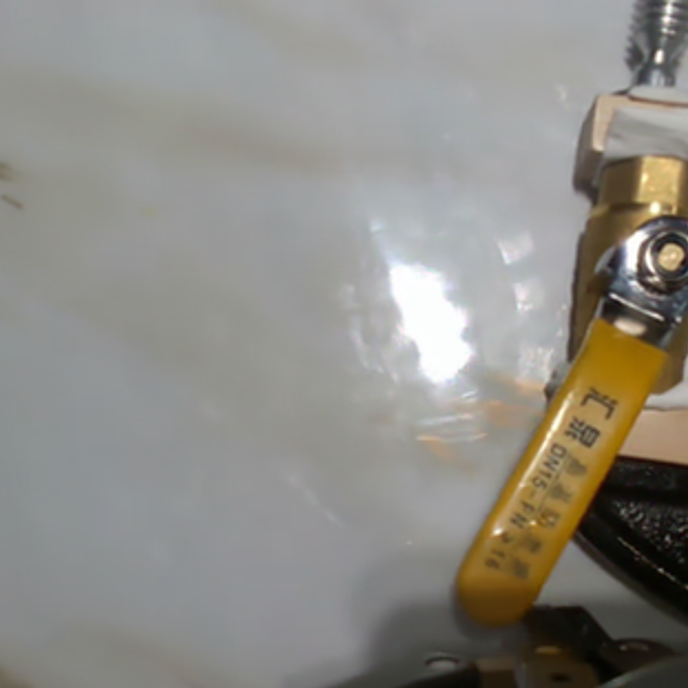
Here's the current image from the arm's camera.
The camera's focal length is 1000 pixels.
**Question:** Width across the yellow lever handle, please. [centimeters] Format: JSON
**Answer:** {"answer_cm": 1.8}

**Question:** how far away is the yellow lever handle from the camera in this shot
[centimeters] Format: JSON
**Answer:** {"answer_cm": 22.9}

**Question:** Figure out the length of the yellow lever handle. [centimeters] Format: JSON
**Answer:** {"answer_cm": 7.3}

